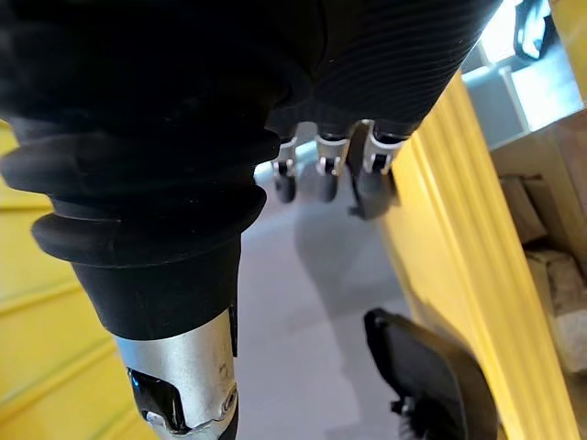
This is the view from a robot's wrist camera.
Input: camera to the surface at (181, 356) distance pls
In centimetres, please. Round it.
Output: Approx. 8 cm.
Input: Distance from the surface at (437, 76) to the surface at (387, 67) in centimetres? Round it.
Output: Approx. 2 cm.
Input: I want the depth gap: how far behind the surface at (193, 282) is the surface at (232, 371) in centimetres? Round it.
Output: Approx. 2 cm.
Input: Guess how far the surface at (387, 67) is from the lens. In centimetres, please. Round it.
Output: Approx. 8 cm.
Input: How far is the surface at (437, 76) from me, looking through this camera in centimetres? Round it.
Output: Approx. 8 cm.
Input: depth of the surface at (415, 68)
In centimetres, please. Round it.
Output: Approx. 8 cm.
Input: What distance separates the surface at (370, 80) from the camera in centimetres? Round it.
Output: Approx. 8 cm.
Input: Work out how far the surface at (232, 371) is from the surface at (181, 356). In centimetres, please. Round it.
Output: Approx. 2 cm.
